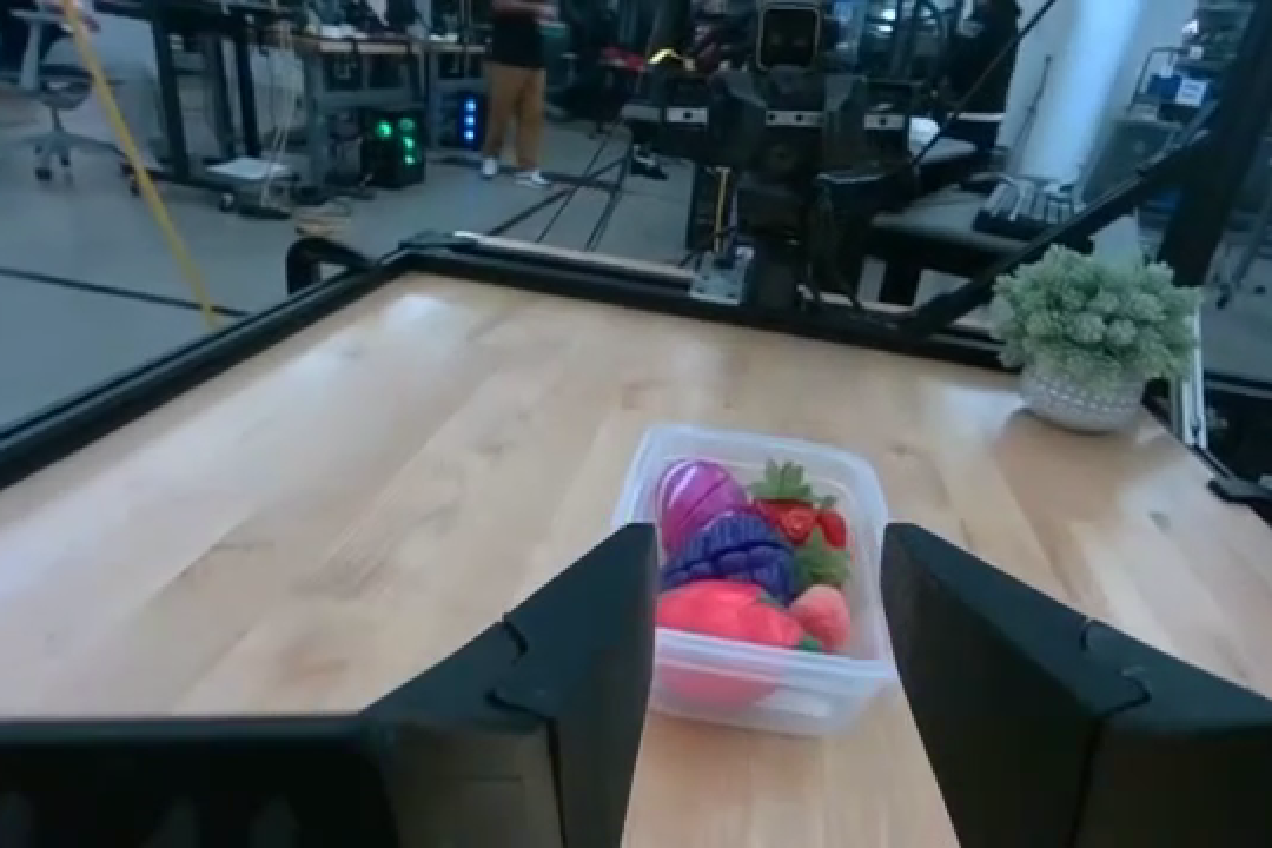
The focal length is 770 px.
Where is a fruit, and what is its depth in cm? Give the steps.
Location: (738, 552)
Edge pixels: (682, 548), (794, 560)
Size in pixels = √((794 - 682)² + (560 - 548)²) = 113 px
Physical size ≈ 5.0 cm
Distance from the camera = focal length × physical size / size in pixels = 770 × 5.0 / 113 = 34.1 cm
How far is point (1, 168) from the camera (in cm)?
372.9
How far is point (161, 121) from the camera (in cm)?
351.1
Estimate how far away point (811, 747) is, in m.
0.294
